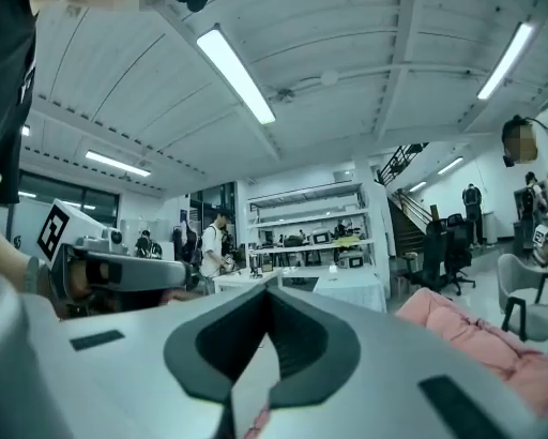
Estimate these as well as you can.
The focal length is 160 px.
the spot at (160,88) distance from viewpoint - 1.199 m
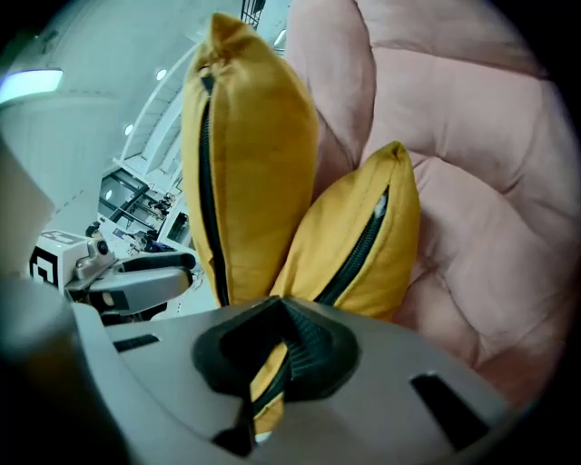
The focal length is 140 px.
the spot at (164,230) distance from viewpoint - 1.024 m
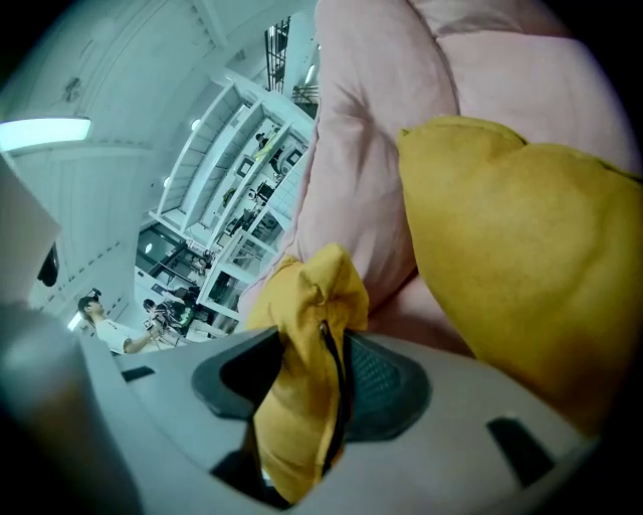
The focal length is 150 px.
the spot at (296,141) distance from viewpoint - 1.801 m
